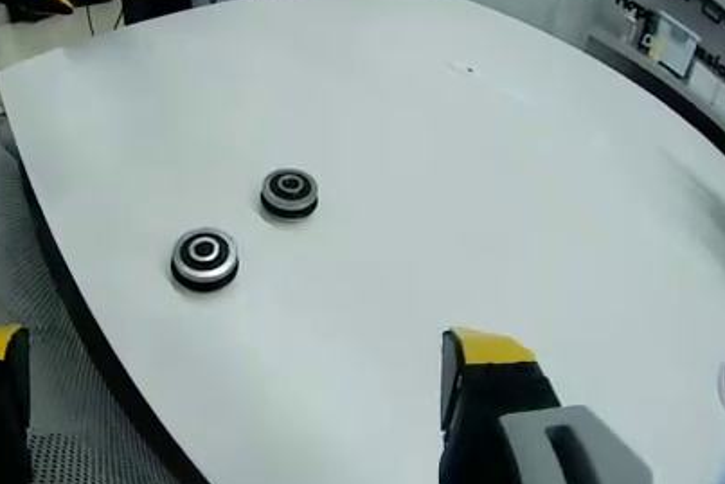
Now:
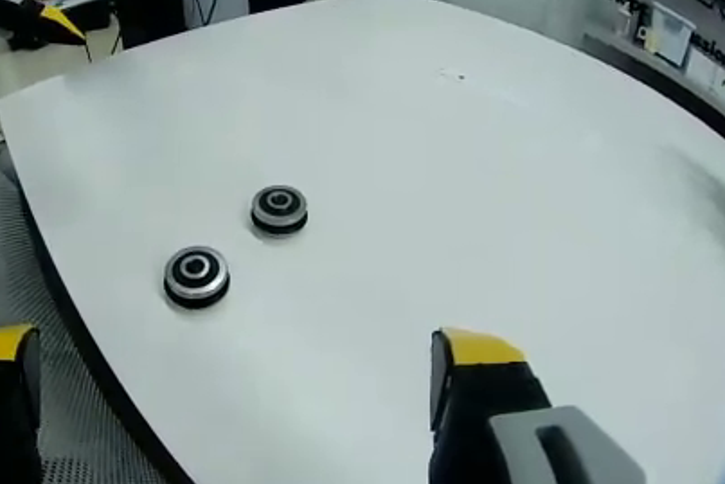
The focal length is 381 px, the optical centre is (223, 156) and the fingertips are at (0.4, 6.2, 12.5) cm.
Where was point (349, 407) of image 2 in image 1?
[357, 401]
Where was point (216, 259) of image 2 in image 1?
[226, 242]
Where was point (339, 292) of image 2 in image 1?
[348, 281]
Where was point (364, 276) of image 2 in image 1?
[373, 265]
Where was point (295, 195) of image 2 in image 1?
[307, 179]
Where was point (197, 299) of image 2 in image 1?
[205, 282]
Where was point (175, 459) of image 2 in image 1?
[177, 444]
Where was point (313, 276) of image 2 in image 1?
[322, 262]
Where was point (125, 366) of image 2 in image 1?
[128, 348]
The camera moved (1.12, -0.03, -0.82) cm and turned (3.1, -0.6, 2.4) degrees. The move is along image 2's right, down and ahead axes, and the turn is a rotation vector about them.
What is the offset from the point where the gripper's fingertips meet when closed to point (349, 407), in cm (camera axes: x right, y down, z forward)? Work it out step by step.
Match in image 1: (357, 401)
Lens distortion: too large to triangulate
Depth ≈ 16.8 cm
Right of the camera ≈ 6.9 cm
Down from the camera ≈ 13.8 cm
Offset = (right, down, depth) − fingertips = (6.9, 13.8, 16.8) − (0.4, 6.2, 12.5) = (6.5, 7.6, 4.3) cm
Between the fingers? no
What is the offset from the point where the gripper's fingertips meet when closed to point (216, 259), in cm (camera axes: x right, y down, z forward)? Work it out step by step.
Match in image 1: (226, 242)
Lens distortion: small
With the camera's turn undone = (226, 242) rotated by (-3.1, 0.6, -2.4) degrees = (234, 264)
Shift in x = 234 − 216 = 18 px
Pixels from centre = 234 − 223 = 11 px
Depth = (focal length × move right − pixels from centre × move ahead) / shift = (381 × 1.12 − 11 × (-0.82)) / 18 = (426.72 − (-9.02)) / 18 = 435.74 / 18 = 24.2 cm
Right of the camera ≈ -0.5 cm
Down from the camera ≈ 6.8 cm
Offset = (right, down, depth) − fingertips = (-0.5, 6.8, 24.2) − (0.4, 6.2, 12.5) = (-0.9, 0.6, 11.7) cm
Between the fingers? no
